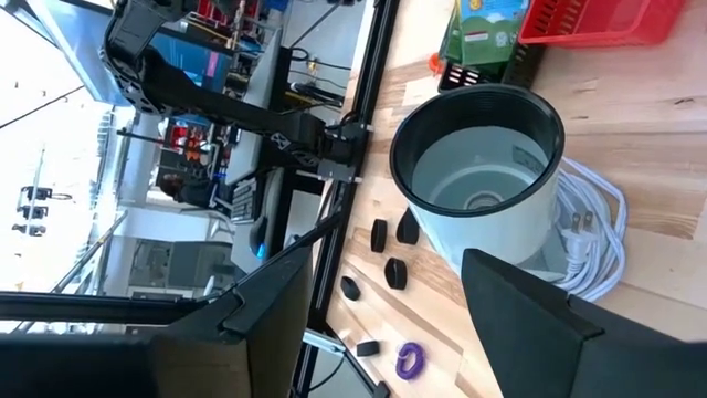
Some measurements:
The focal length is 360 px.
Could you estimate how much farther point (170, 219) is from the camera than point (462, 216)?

Close to 3.95 metres.

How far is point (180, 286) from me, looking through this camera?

Its depth is about 3.40 metres.

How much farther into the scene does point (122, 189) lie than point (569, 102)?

About 3.62 metres further away.

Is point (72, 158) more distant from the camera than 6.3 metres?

no

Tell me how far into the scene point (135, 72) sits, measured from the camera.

Approximately 0.50 metres.

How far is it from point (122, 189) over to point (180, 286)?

Roughly 1.45 metres in a straight line.

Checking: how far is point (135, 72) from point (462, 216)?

Looks like 0.50 metres.

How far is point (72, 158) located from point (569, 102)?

That's roughly 4.69 metres.

